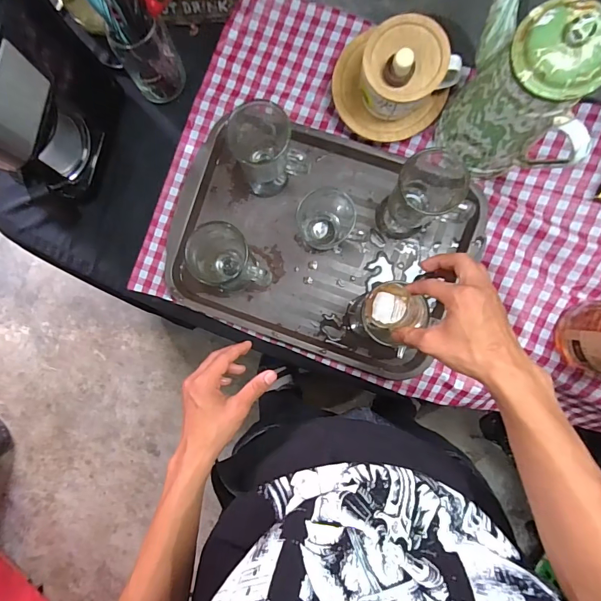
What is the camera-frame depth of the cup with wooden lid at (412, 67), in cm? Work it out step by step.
Edge pixels: (406, 14), (406, 117)
True size parallel to the image plane ~ 12.9 cm
Apparent size = 117 - 14 = 103 px
Focal length ~ 400 px
Distance = focal length * true size / apparent size = 400 * 12.9 / 103 = 50.1 cm
